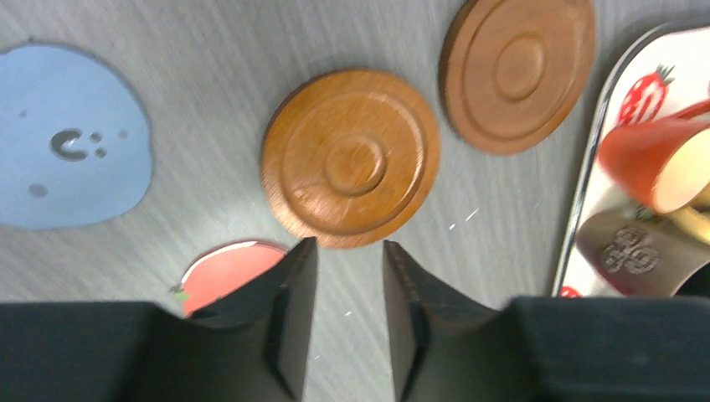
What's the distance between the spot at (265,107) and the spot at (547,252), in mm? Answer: 274 mm
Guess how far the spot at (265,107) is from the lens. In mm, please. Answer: 190 mm
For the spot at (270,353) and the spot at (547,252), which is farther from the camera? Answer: the spot at (547,252)
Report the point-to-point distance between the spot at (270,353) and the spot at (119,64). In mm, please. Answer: 155 mm
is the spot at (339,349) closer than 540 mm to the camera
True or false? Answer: true
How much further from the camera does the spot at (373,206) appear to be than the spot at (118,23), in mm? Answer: 74 mm
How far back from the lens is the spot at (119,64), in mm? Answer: 161 mm
